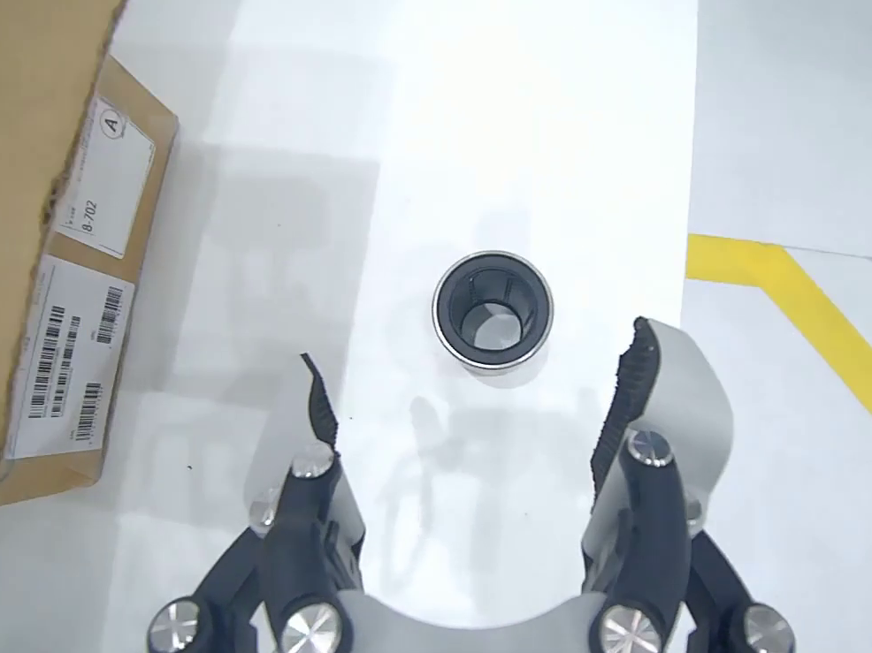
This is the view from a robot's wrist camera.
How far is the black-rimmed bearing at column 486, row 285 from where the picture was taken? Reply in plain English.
Measured from the camera, the black-rimmed bearing at column 486, row 285 is 201 mm away.
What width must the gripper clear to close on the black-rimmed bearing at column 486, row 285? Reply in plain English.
The black-rimmed bearing at column 486, row 285 is approximately 49 mm in width.
